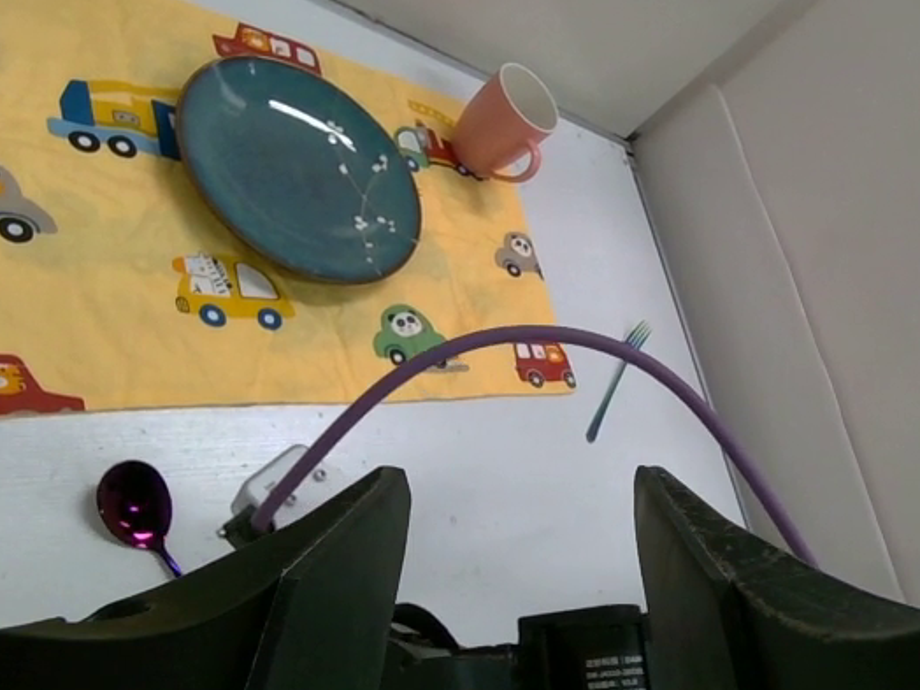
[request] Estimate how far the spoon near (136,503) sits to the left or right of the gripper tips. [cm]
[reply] Left by 23.8 centimeters
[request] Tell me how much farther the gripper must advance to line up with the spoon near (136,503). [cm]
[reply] 13.0 centimeters
